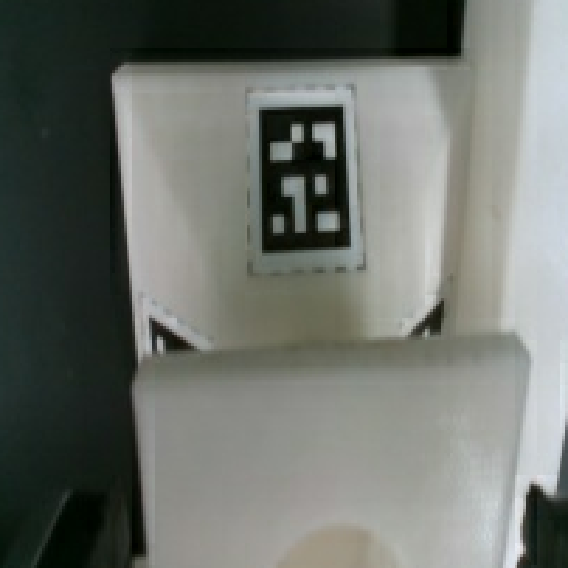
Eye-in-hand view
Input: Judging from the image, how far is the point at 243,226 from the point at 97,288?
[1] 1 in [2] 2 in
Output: [2] 2 in
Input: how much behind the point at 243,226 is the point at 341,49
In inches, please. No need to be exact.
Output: 1 in.
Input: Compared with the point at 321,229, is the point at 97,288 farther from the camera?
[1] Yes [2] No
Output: [1] Yes
